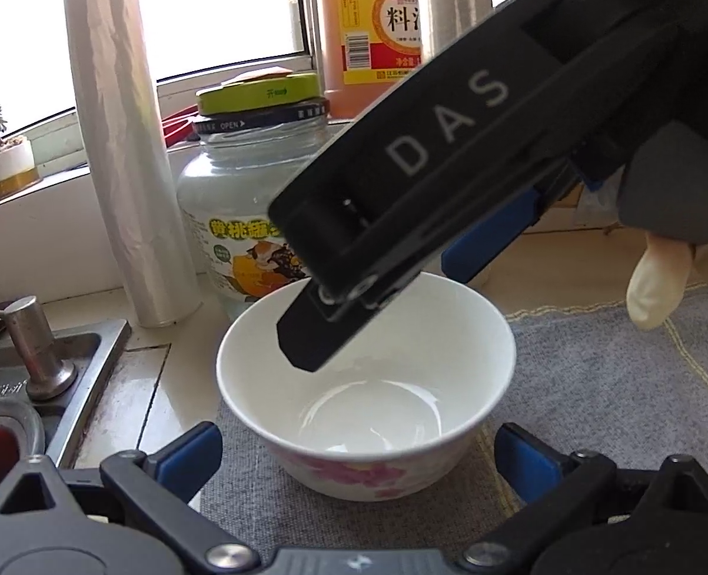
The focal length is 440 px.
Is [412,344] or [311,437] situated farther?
[412,344]

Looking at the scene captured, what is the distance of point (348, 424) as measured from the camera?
18.5 centimetres

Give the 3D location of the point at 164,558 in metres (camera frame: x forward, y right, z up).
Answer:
(0.053, -0.029, -0.040)

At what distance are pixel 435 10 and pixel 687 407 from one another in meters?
0.261

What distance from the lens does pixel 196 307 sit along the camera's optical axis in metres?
0.302

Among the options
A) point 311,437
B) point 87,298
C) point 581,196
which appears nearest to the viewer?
point 311,437

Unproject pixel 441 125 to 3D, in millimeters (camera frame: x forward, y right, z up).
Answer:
(55, 12, 22)

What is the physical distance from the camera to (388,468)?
12.1 centimetres

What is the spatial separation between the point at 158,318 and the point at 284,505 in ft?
0.600

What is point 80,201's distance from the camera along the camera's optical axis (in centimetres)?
31.7

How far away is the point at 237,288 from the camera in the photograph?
0.254 m

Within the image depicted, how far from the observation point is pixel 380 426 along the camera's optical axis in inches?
7.23

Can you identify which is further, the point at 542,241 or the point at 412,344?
the point at 542,241

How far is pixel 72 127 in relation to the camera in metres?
0.388

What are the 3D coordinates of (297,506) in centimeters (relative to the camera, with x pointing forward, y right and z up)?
(15.5, -2.2, -8.5)

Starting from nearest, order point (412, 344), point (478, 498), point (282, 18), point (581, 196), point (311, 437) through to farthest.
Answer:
point (478, 498), point (311, 437), point (412, 344), point (581, 196), point (282, 18)

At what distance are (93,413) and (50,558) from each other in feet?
0.659

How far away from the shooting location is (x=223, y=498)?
0.161 meters

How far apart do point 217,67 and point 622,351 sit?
44.5 cm

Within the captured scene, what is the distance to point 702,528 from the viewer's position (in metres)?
0.048

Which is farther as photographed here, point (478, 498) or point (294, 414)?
point (294, 414)

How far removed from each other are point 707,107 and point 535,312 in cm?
20.5

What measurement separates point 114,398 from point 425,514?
0.186 metres
